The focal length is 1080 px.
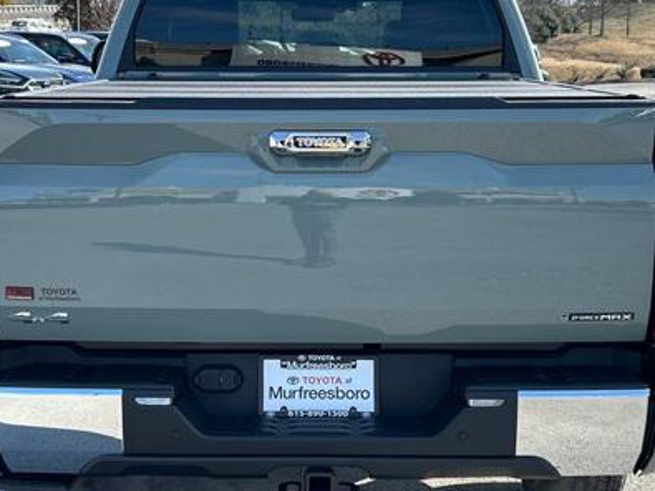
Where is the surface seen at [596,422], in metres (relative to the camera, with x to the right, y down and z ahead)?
(0.79, 0.52, 3.20)

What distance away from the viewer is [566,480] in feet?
13.0

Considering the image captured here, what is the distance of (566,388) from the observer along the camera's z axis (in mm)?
3179

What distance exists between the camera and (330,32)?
207 inches

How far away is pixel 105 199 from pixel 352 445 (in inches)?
40.3

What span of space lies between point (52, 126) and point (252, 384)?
0.98m

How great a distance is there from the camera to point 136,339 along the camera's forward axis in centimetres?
322

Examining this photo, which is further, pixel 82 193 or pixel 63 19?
pixel 63 19

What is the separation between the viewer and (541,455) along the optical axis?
326 centimetres

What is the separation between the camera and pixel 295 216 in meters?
3.09

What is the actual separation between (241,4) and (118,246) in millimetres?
2379

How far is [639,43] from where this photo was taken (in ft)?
229

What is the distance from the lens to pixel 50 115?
3.07 metres

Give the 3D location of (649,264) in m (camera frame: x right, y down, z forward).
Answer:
(0.93, 0.05, 3.13)

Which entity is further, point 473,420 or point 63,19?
point 63,19

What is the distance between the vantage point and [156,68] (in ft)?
17.0

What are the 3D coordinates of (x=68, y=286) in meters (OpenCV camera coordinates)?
(-0.75, 0.12, 3.12)

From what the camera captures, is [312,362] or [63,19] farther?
[63,19]

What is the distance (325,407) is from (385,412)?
0.19 meters

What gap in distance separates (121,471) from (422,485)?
166 centimetres

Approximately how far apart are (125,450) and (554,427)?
1.28m
